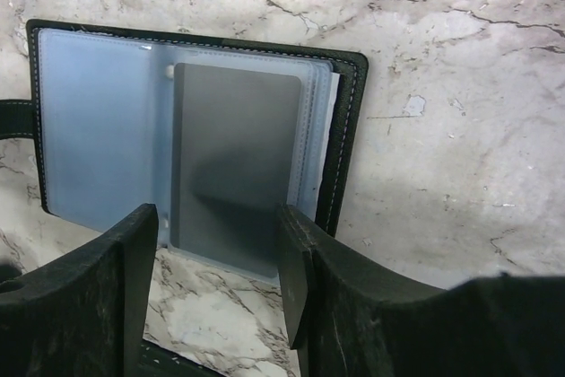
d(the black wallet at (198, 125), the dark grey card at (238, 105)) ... 20 mm
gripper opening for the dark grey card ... 52 mm
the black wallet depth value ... 162 mm
